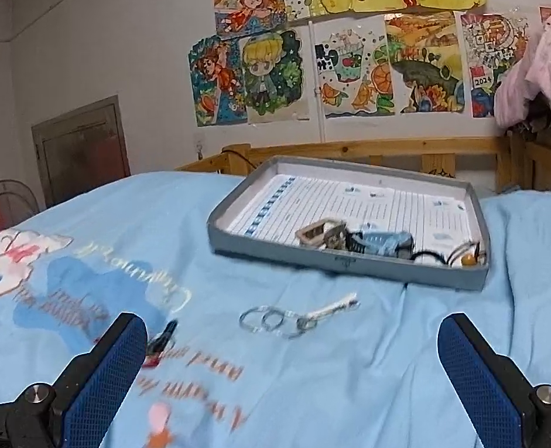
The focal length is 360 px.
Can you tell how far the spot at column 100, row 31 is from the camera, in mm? 1530
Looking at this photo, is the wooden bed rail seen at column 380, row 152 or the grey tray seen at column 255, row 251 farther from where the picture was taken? wooden bed rail
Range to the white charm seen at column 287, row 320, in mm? 357
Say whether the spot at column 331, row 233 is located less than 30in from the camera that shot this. yes
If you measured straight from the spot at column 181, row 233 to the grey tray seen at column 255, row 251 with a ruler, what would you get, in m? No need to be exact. 0.12
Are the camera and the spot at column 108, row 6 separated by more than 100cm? yes
